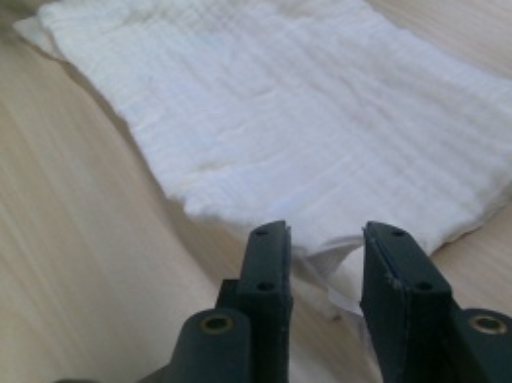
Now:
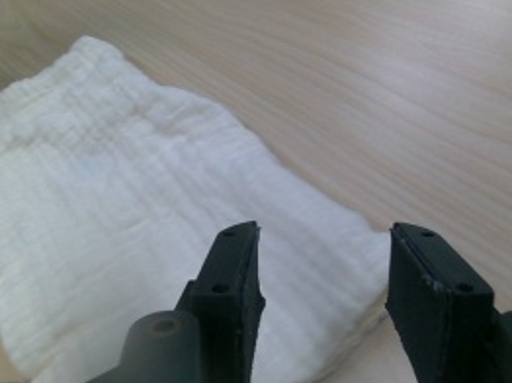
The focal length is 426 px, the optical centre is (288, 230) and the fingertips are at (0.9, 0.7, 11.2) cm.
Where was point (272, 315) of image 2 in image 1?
[427, 168]
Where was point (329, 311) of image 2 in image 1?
[491, 162]
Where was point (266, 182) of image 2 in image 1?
[413, 51]
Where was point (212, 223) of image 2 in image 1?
[349, 92]
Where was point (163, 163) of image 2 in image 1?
[290, 39]
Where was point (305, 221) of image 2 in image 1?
[460, 83]
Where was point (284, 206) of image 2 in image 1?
[435, 70]
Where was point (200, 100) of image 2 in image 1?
out of view
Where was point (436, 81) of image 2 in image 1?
out of view
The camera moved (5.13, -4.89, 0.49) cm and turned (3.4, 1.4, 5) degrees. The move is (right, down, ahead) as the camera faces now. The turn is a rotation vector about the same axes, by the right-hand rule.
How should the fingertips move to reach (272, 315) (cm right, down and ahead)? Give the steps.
Same point in image 1: (427, 168)
Lens distortion: small
Without the rotation = (427, 168) rotated by (-3.4, -1.4, -5) degrees = (410, 183)
Parallax in x = 410 − 272 = 138 px
Pixels from centre = 410 − 288 = 122 px
Depth = (focal length × move right − pixels from centre × move ahead) / parallax = (426 × 5.13 − 122 × 0.49) / 138 = (2185.38 − 59.78) / 138 = 2125.6 / 138 = 15.4 cm
Right of the camera = (x − centre x) × depth / focal length = (272 − 288) × 15.4 / 426 = -0.6 cm
Down from the camera = (y − centre y) × depth / focal length = (315 − 230) × 15.4 / 426 = 3.1 cm
From the fingertips = (right, down, depth) − fingertips = (-0.6, 3.1, 15.4) − (0.9, 0.7, 11.2) = (-1.5, 2.4, 4.2) cm
Between the fingers? no
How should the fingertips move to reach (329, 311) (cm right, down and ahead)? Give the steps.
Same point in image 1: (491, 162)
Lens distortion: small
Without the rotation = (491, 162) rotated by (-3.4, -1.4, -5) degrees = (471, 172)
Parallax in x = 471 − 329 = 142 px
Pixels from centre = 471 − 288 = 183 px
Depth = (focal length × move right − pixels from centre × move ahead) / parallax = (426 × 5.13 − 183 × 0.49) / 142 = (2185.38 − 89.67) / 142 = 2095.71 / 142 = 14.8 cm
Right of the camera = (x − centre x) × depth / focal length = (329 − 288) × 14.8 / 426 = 1.4 cm
Down from the camera = (y − centre y) × depth / focal length = (311 − 230) × 14.8 / 426 = 2.8 cm
From the fingertips = (right, down, depth) − fingertips = (1.4, 2.8, 14.8) − (0.9, 0.7, 11.2) = (0.5, 2.1, 3.6) cm
Between the fingers? no
